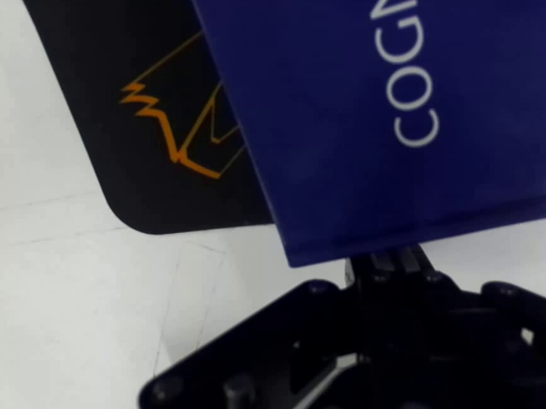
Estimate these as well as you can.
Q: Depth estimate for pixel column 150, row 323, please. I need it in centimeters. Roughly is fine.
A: The range from the camera to pixel column 150, row 323 is 21 cm.
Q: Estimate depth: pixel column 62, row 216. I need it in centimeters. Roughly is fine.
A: Seen from the camera, pixel column 62, row 216 lies at a depth of 19 cm.
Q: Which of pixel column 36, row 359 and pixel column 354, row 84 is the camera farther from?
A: Out of pixel column 36, row 359 and pixel column 354, row 84, the one further from the camera is pixel column 36, row 359.
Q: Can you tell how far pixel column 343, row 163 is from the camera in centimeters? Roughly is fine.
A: The distance from the camera to pixel column 343, row 163 is 11 cm.
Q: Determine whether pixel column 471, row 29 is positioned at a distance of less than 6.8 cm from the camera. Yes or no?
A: no
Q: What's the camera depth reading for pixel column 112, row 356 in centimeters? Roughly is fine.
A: The range from the camera to pixel column 112, row 356 is 23 cm.
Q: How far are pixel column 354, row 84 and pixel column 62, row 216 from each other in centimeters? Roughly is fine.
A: Pixel column 354, row 84 and pixel column 62, row 216 sit about 14 cm from each other.
